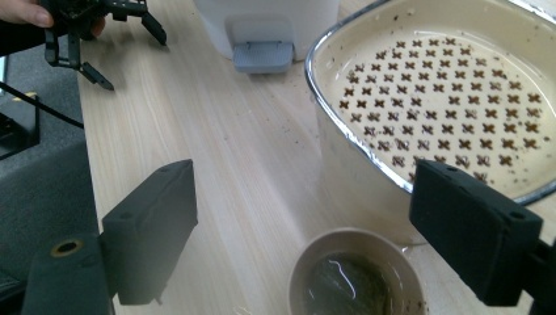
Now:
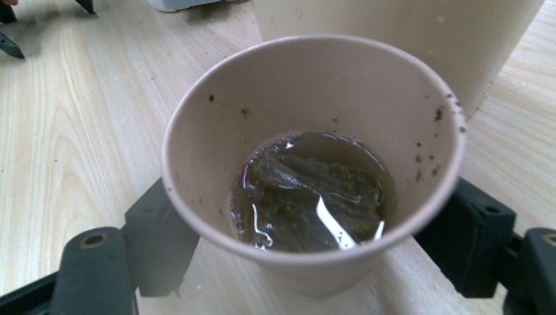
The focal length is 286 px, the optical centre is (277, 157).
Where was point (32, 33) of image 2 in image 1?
[113, 59]
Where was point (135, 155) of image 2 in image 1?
[220, 213]
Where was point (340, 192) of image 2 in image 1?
[362, 292]
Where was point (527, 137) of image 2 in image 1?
hidden
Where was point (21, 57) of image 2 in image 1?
[112, 89]
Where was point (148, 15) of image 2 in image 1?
[214, 58]
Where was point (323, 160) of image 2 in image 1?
[355, 269]
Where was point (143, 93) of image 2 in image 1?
[220, 153]
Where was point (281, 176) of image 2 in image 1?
[329, 277]
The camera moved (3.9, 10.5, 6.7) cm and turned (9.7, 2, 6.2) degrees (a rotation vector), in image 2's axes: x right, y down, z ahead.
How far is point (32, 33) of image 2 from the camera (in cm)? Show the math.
Same point in image 1: (113, 59)
Lens distortion: small
With the camera's turn undone = (113, 59) rotated by (-9.7, -2, -6.2) degrees = (99, 127)
Parallax in y = 127 − 33 = 94 px
Pixels from centre = 127 − 157 = -30 px
Depth = (focal length × move down − pixels from centre × move ahead) / parallax = (286 × 10.5 − (-30) × 6.7) / 94 = (3003 − (-201)) / 94 = 3204 / 94 = 34.1 cm
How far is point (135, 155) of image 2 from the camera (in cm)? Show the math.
Same point in image 1: (220, 213)
Lens distortion: small
With the camera's turn undone = (220, 213) rotated by (-9.7, -2, -6.2) degrees = (216, 273)
Parallax in y = 273 − 155 = 118 px
Pixels from centre = 273 − 157 = 116 px
Depth = (focal length × move down − pixels from centre × move ahead) / parallax = (286 × 10.5 − 116 × 6.7) / 118 = (3003 − 777.2) / 118 = 2225.8 / 118 = 18.9 cm
